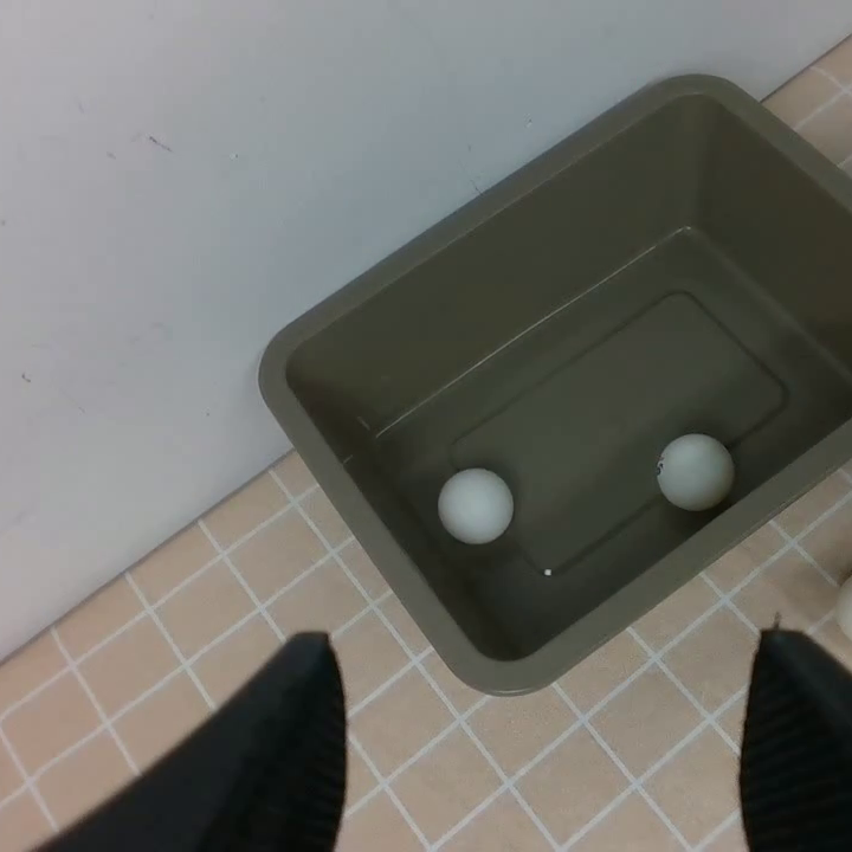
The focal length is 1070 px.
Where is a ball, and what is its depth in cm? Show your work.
Location: (473, 495)
Endpoints: (438, 506), (512, 506)
Size in pixels = 512 - 438 = 74 px
Physical size ~ 3.9 cm
Depth = focal length * physical size / size in pixels = 1070 * 3.9 / 74 = 56.4 cm
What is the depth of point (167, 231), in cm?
45.5
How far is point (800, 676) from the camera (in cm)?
10.1
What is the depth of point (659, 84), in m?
0.590
